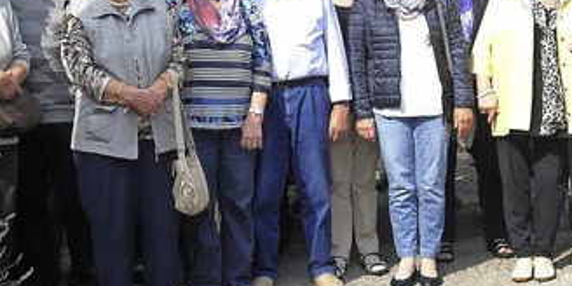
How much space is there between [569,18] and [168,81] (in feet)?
7.56

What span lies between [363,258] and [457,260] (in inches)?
23.6

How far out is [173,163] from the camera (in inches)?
224

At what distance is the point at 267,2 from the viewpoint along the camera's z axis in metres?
6.30

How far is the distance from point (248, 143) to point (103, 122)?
88 centimetres

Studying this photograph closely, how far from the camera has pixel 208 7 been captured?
6.02 m

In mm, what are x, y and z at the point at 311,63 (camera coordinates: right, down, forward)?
(133, -419, 6301)

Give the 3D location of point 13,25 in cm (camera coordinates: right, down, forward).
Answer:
(-128, -55, 554)

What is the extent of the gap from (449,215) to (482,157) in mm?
391

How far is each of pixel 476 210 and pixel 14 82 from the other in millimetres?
4056

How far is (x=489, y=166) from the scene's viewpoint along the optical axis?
7077mm

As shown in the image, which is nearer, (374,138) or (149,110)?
(149,110)

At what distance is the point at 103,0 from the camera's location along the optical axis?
218 inches

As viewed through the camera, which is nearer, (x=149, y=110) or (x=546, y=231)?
(x=149, y=110)

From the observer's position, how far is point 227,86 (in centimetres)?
600

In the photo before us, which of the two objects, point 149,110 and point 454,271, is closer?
point 149,110

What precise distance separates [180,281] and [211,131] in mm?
1050

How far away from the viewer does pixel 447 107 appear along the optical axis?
21.3ft

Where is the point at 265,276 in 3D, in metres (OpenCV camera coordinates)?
(-0.11, 0.71, 6.39)

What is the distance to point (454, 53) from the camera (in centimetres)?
649

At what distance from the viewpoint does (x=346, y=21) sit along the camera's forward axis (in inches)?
259
